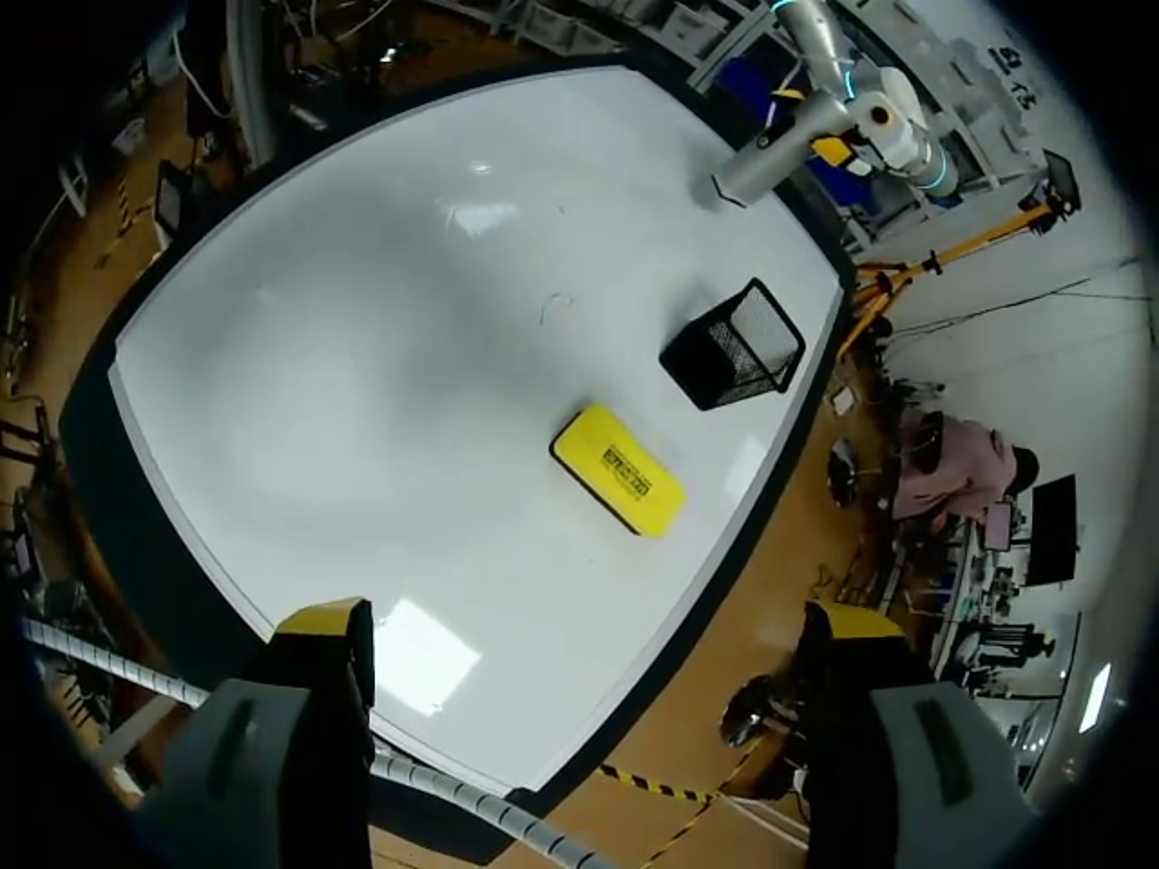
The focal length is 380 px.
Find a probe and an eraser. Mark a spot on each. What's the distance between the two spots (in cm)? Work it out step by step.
Probe: pixel (770, 167), depth ≈ 28.2 cm
Eraser: pixel (620, 471), depth ≈ 28.3 cm
Offset across the image ≈ 34.4 cm
Depth offset = 28.3 - 28.2 = 0.1 cm
Total distance = sqrt(offset across the image^2 + depth offset^2) = sqrt(34.4^2 + 0.1^2) = 34.4 cm
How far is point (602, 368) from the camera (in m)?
0.32
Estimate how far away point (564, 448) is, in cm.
27.0
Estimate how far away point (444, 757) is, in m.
0.21
